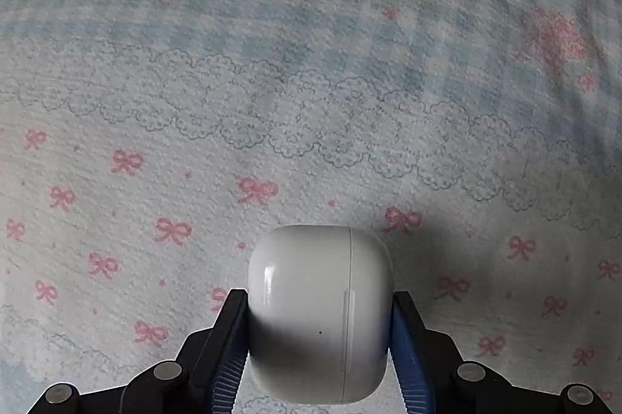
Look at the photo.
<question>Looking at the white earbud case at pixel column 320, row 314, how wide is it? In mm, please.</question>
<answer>38mm</answer>
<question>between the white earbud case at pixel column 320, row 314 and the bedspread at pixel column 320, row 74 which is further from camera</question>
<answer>the bedspread</answer>
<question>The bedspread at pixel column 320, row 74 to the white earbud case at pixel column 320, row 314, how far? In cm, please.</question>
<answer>10.4cm</answer>
